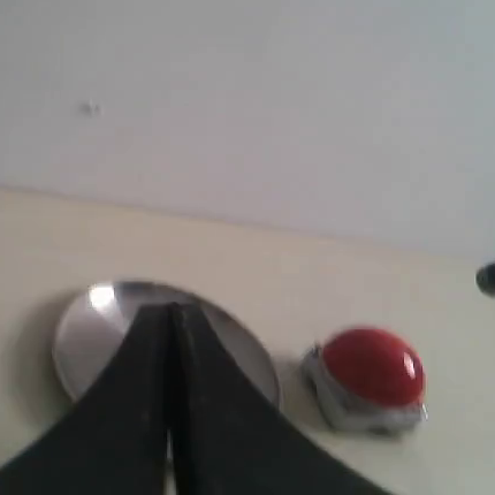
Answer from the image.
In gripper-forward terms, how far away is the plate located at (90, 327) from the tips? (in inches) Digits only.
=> 12.3
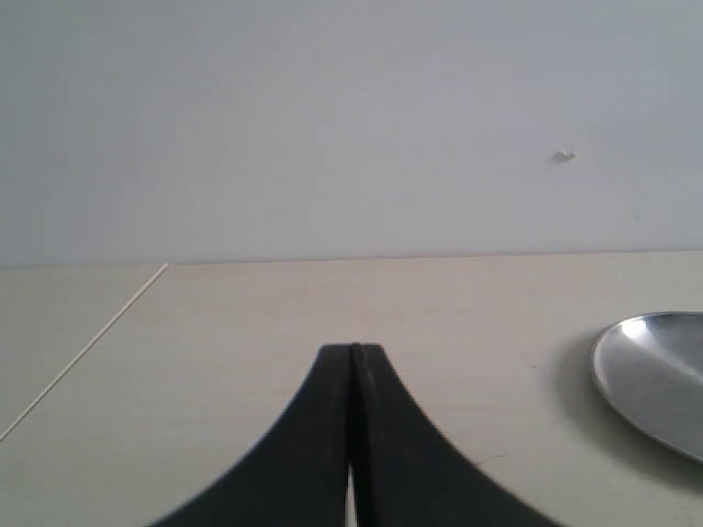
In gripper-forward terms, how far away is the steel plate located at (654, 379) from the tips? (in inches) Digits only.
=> 10.7
